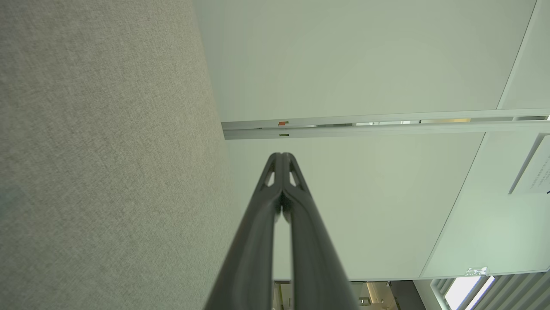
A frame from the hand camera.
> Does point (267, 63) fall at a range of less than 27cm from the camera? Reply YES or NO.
NO
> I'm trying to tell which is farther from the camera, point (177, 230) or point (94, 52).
point (177, 230)
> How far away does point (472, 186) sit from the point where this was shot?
82.9cm
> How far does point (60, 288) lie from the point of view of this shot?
12.7cm
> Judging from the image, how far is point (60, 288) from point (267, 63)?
66.3cm
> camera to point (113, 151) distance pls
17.0cm
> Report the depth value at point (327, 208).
94.8cm
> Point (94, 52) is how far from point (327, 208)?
94.4cm
